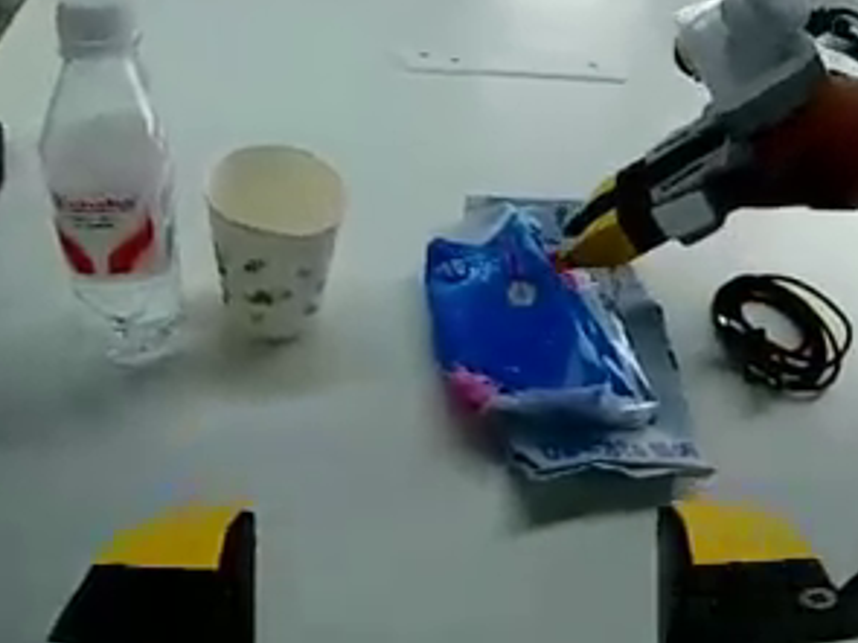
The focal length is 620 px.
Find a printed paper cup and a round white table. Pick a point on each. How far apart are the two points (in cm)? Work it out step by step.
Printed paper cup: pixel (277, 240), depth ≈ 25.4 cm
Round white table: pixel (382, 600), depth ≈ 21.6 cm
Gap in the image plane ≈ 15.2 cm
Depth gap = 25.4 - 21.6 = 3.8 cm
Straight-line distance = √(gap in the image plane² + depth gap²) = √(15.2² + 3.8²) = 15.7 cm
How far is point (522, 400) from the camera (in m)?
0.271
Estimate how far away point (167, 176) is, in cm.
22.8
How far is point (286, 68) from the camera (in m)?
0.557
